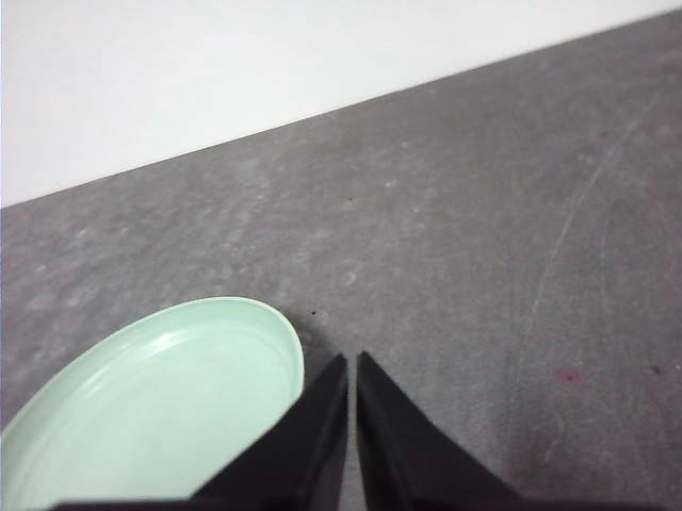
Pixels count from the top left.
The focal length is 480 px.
The green plate at pixel 149,410 appears at a camera distance of 31.1 centimeters.
As far as I can tell, the spot at pixel 367,316 is 32.3 centimeters from the camera.
Comparing the spot at pixel 459,394 with the spot at pixel 415,145, the nearer to the camera is the spot at pixel 459,394.
The distance from the camera to the spot at pixel 196,323 comes out to 35.2 centimeters.
The estimated depth of the spot at pixel 550,278 from the camera is 29.9 centimeters.
The spot at pixel 405,401 has a depth from the camera of 9.4 centimeters.
From the green plate at pixel 149,410 to the spot at pixel 405,401 it is 26.8 centimeters.
The distance from the camera to the spot at pixel 422,454 comes out to 7.6 centimeters.
